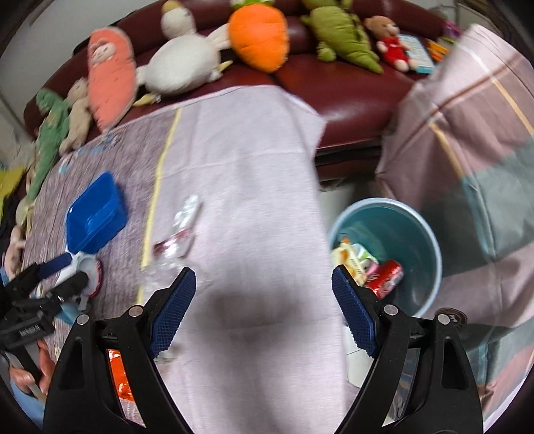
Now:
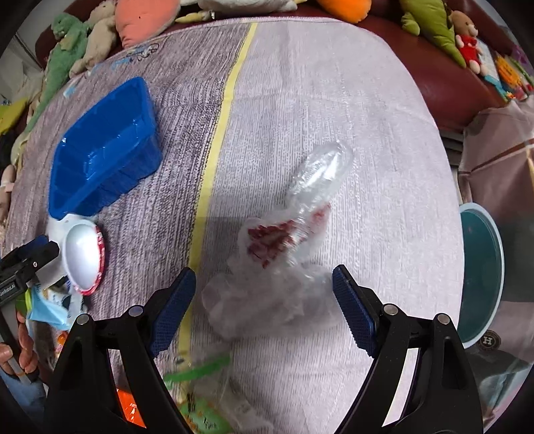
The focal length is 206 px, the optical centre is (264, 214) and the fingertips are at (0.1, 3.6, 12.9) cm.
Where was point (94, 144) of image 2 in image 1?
[90, 212]
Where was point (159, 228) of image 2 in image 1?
[128, 256]
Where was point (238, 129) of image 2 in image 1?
[163, 196]
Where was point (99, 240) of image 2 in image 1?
[98, 265]
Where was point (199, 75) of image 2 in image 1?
[145, 162]
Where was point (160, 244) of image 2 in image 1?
[129, 263]
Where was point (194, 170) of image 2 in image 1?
[143, 223]
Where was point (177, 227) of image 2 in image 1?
[136, 254]
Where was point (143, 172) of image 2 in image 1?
[118, 227]
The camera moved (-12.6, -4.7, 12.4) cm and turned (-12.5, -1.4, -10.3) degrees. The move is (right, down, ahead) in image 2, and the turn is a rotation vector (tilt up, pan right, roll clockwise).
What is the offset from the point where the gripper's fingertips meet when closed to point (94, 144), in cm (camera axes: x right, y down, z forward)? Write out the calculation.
Same point in image 1: (90, 212)
Lens distortion: too large to triangulate
Depth: about 18.3 cm
Right of the camera: about -21.5 cm
Down from the camera: about -9.0 cm
From the fingertips = (right, down, depth) - fingertips = (-21.5, -9.0, 18.3) - (0.1, 3.6, 12.9) = (-21.6, -12.6, 5.4) cm
Would the fingertips close on that exact spot? no
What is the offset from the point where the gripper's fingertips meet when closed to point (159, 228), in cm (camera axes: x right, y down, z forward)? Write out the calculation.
Same point in image 1: (128, 256)
Lens distortion: too large to triangulate
Depth: about 16.2 cm
Right of the camera: about -9.1 cm
Down from the camera: about 1.2 cm
From the fingertips = (right, down, depth) - fingertips = (-9.1, 1.2, 16.2) - (0.1, 3.6, 12.9) = (-9.2, -2.4, 3.3) cm
Would the fingertips close on that exact spot? no
